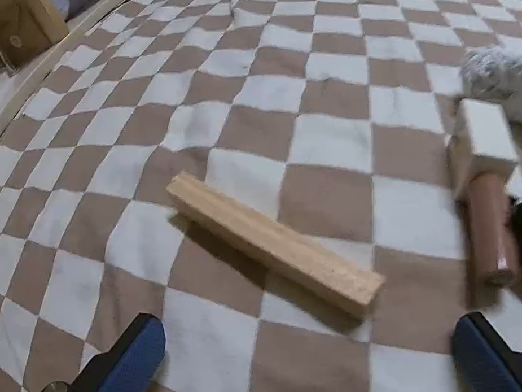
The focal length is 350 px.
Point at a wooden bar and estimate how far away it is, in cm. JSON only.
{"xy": [273, 244], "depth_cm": 12.5}
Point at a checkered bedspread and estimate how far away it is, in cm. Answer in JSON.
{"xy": [310, 17], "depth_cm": 26.8}
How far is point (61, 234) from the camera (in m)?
0.157
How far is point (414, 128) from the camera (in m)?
0.172
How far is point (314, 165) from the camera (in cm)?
16.0
